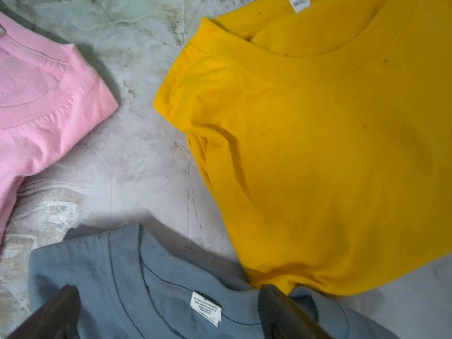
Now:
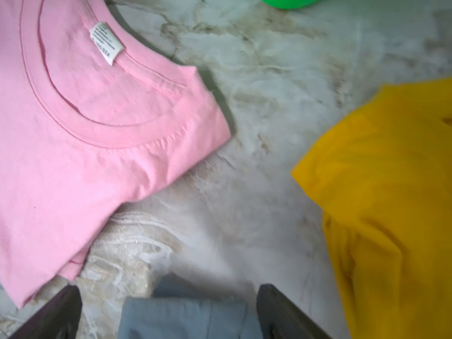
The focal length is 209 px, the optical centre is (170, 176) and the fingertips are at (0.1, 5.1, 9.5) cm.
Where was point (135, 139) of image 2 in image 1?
[25, 116]
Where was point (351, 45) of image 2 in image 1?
out of view
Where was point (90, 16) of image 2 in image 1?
out of view
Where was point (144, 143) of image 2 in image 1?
[33, 119]
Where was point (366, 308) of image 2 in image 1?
[220, 193]
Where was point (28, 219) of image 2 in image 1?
out of view
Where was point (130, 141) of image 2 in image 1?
[20, 119]
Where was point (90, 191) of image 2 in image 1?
out of view
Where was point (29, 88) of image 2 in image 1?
out of view
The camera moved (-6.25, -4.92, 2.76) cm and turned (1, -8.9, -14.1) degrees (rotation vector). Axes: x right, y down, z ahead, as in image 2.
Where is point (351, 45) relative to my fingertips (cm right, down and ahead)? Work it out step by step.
In image 1: out of view, so can't triangulate
Depth by eye: about 15.2 cm
Right of the camera: about 13.3 cm
Down from the camera: about -8.9 cm
From the fingertips = (right, down, depth) - fingertips = (13.3, -8.9, 15.2) - (0.1, 5.1, 9.5) = (13.2, -14.0, 5.7) cm
Between the fingers? no
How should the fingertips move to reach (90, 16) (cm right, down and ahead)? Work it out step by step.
In image 1: out of view, so can't triangulate
Depth by eye: about 17.9 cm
Right of the camera: about -6.9 cm
Down from the camera: about -12.8 cm
From the fingertips = (right, down, depth) - fingertips = (-6.9, -12.8, 17.9) - (0.1, 5.1, 9.5) = (-7.0, -17.9, 8.4) cm
Between the fingers? no
